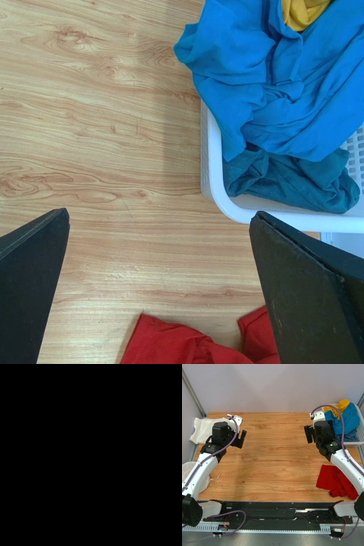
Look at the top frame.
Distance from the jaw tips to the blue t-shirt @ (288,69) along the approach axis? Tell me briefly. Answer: Roughly 0.188 meters ahead of the tips.
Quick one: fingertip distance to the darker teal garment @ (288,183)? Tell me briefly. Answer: approx 0.253 meters
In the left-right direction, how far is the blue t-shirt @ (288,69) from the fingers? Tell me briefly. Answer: Approximately 0.119 meters to the right.
